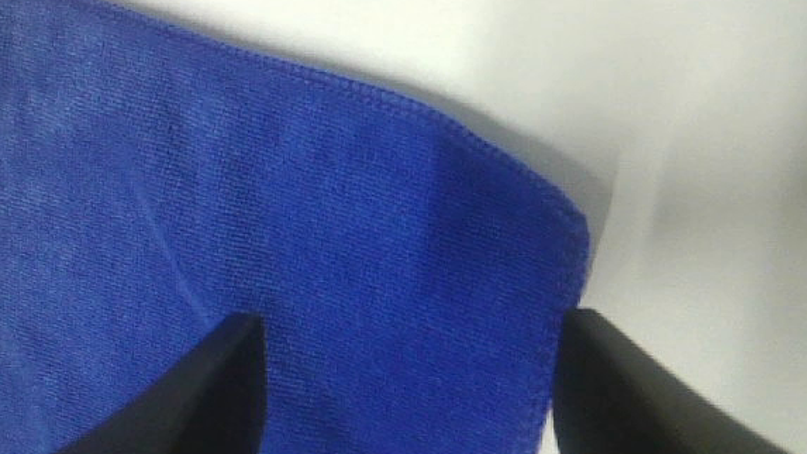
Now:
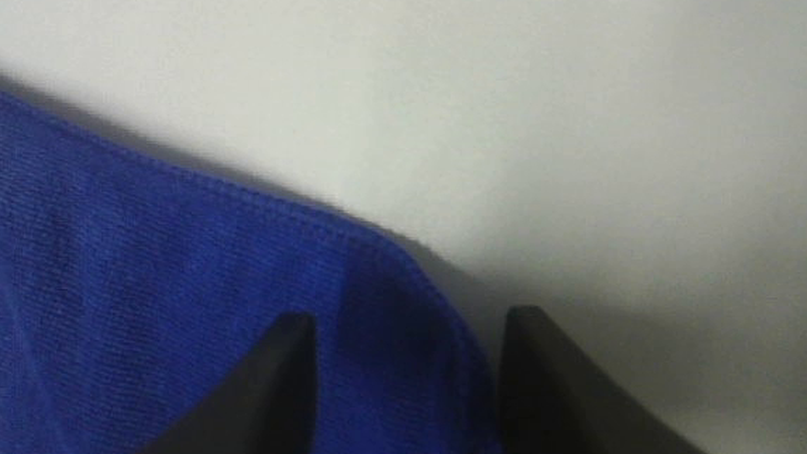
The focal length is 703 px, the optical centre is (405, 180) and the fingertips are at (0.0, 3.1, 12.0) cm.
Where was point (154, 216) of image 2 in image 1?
[251, 100]
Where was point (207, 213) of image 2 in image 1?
[296, 94]
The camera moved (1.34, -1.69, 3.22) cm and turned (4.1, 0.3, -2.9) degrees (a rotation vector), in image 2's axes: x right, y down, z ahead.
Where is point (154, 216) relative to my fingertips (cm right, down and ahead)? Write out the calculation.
Match in image 1: (251, 100)
Lens distortion: small
Without the rotation = (251, 100) rotated by (-4.1, -0.3, 2.9) degrees = (251, 143)
Shift in x = 251 − 154 = 97 px
Pixels from centre = 251 − 405 = -154 px
Depth = (focal length × move right − pixels from centre × move ahead) / shift = (703 × 1.34 − (-154) × 3.22) / 97 = (942.02 − (-495.88)) / 97 = 1437.9 / 97 = 14.8 cm
Right of the camera = (x − centre x) × depth / focal length = (154 − 405) × 14.8 / 703 = -5.3 cm
Down from the camera = (y − centre y) × depth / focal length = (216 − 180) × 14.8 / 703 = 0.8 cm
From the fingertips = (right, down, depth) − fingertips = (-5.3, 0.8, 14.8) − (0.0, 3.1, 12.0) = (-5.3, -2.3, 2.8) cm
Would closing now pinch that exact spot? no
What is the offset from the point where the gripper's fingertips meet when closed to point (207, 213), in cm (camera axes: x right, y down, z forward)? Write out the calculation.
Match in image 1: (296, 94)
Lens distortion: small
Without the rotation = (296, 94) rotated by (-4.1, -0.3, 2.9) degrees = (296, 139)
Shift in x = 296 − 207 = 89 px
Pixels from centre = 296 − 405 = -109 px
Depth = (focal length × move right − pixels from centre × move ahead) / shift = (703 × 1.34 − (-109) × 3.22) / 89 = (942.02 − (-350.98)) / 89 = 1293 / 89 = 14.5 cm
Right of the camera = (x − centre x) × depth / focal length = (207 − 405) × 14.5 / 703 = -4.1 cm
Down from the camera = (y − centre y) × depth / focal length = (213 − 180) × 14.5 / 703 = 0.7 cm
From the fingertips = (right, down, depth) − fingertips = (-4.1, 0.7, 14.5) − (0.0, 3.1, 12.0) = (-4.1, -2.4, 2.5) cm
Would closing now pinch that exact spot? no
